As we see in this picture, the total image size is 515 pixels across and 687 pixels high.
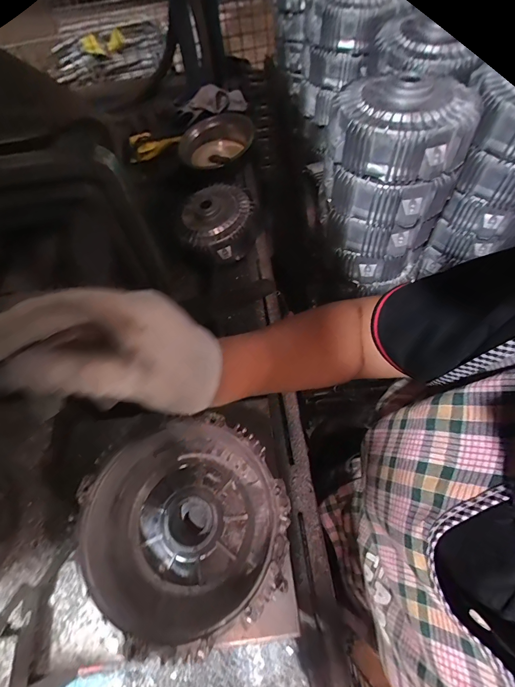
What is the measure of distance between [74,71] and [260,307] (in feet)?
4.93

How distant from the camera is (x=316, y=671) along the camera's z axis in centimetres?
42.0

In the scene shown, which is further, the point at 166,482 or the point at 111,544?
the point at 166,482

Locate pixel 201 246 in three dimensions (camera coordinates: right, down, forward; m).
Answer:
(-0.111, -0.194, 0.699)

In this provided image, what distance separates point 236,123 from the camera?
31.72 inches

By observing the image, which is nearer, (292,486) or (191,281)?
(292,486)

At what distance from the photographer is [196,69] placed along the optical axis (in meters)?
0.92

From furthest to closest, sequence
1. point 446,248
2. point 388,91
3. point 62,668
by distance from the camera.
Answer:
point 446,248 → point 388,91 → point 62,668

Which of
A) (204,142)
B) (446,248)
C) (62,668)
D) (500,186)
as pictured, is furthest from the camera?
(204,142)

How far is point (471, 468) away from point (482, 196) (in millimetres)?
522

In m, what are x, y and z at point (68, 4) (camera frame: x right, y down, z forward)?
(-0.944, -1.697, 1.745)

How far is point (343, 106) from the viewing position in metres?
0.48

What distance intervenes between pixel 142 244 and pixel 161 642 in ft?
1.47

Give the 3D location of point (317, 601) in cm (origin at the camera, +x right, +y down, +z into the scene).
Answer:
(7.7, 33.0, 44.7)

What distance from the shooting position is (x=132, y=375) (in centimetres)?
18.1

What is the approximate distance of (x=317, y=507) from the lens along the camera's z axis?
0.50 m

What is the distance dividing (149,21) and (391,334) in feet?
6.00

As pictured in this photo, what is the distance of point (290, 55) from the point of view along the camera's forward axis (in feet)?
2.99

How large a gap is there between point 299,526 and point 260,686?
192 millimetres

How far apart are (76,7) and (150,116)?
1377mm

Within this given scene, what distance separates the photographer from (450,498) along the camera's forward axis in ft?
0.68

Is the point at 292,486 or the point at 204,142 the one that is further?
the point at 204,142

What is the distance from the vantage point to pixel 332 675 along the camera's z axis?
0.41 m
